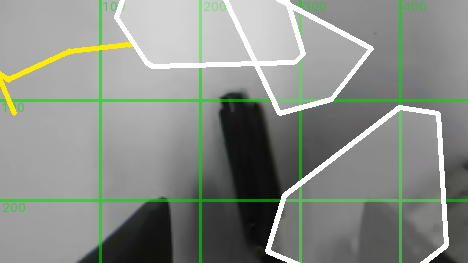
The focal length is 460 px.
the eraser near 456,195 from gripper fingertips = 2.8 inches
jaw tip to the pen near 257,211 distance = 1.2 inches
